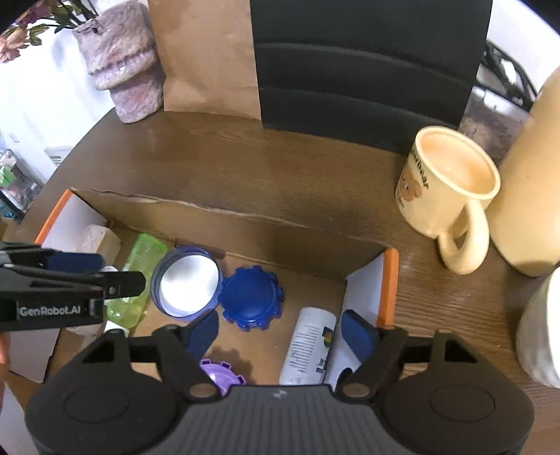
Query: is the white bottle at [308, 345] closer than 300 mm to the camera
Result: yes
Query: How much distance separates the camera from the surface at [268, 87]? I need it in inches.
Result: Its depth is about 11.2 in.
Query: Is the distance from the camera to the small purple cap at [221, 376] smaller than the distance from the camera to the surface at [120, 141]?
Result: yes
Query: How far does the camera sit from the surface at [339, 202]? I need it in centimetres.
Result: Depth: 26.7 cm.
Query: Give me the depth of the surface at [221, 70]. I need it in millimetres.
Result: Its depth is about 298 mm.
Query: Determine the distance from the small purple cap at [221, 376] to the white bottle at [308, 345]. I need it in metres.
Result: I'd say 0.068 m.
